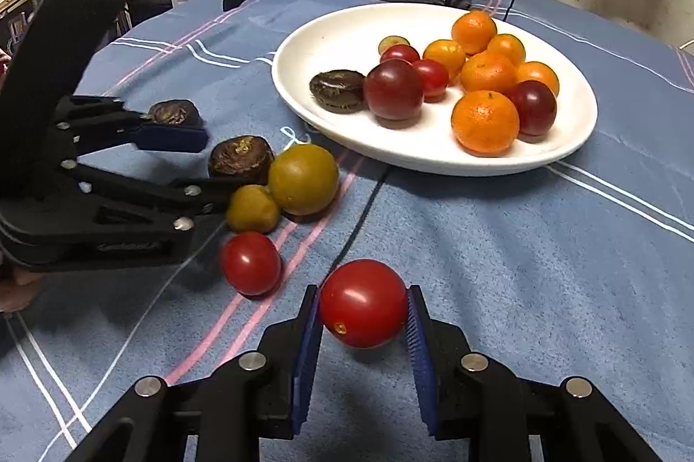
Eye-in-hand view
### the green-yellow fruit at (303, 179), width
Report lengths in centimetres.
Approx. 3.8 centimetres.

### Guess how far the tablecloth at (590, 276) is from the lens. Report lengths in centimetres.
Approx. 16.2 centimetres.

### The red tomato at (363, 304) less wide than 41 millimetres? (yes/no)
Yes.

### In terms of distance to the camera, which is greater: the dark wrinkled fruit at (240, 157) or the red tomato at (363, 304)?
The dark wrinkled fruit.

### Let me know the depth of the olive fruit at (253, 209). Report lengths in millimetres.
Approx. 178 millimetres.

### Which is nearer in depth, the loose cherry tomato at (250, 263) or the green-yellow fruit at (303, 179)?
The loose cherry tomato.

